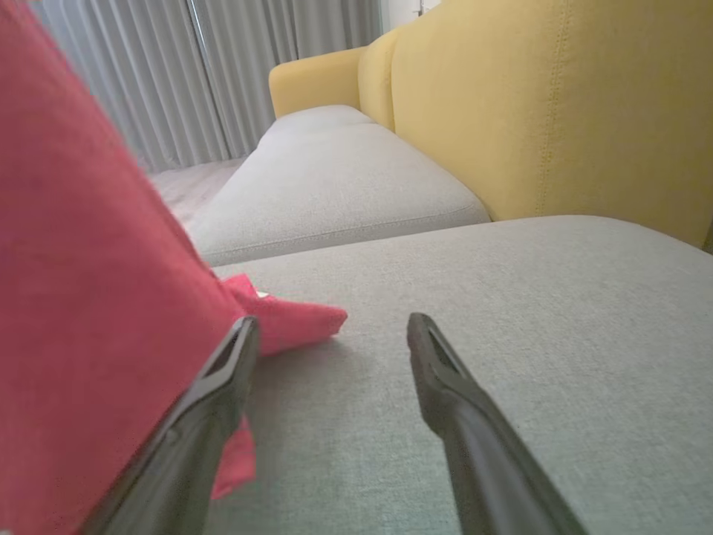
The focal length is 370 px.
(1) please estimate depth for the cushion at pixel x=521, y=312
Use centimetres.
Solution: 27.1 cm
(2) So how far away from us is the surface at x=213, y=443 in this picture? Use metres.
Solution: 0.070 m
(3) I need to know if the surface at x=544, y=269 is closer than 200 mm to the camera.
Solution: no
